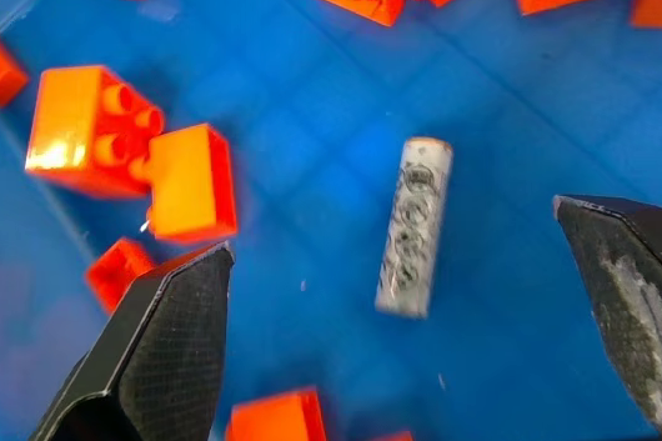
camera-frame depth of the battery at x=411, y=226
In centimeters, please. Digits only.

13.0

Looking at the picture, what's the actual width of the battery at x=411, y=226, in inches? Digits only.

0.5

